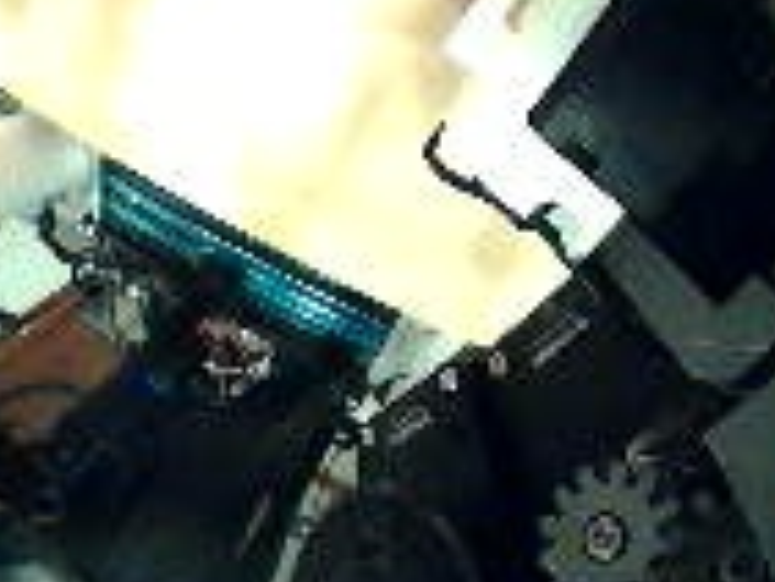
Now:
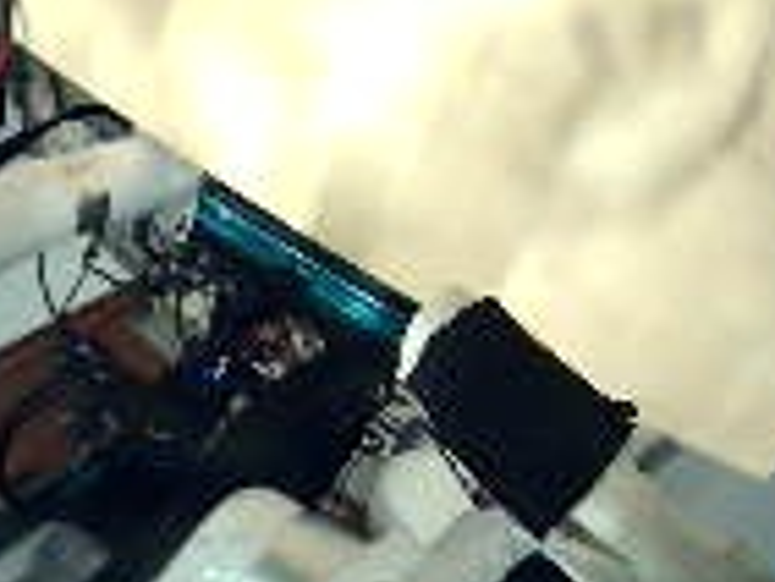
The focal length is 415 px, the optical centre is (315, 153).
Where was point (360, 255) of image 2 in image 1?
[302, 249]
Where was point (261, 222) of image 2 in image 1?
[182, 211]
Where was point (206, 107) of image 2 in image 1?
[86, 65]
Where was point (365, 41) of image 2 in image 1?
out of view
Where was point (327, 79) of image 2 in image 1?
[230, 2]
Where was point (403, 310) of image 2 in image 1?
[367, 307]
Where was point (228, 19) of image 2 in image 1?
out of view
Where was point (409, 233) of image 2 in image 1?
[365, 214]
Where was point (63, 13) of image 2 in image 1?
out of view
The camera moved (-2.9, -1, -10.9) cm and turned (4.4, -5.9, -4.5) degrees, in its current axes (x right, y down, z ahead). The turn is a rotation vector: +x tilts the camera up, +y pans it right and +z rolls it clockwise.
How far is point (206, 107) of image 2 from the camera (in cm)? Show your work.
Same point in image 1: (86, 65)
Lens distortion: too large to triangulate
Estimated depth ≈ 43.5 cm
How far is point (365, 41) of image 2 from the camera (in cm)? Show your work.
Same point in image 1: out of view, so can't triangulate
Estimated depth ≈ 33.0 cm
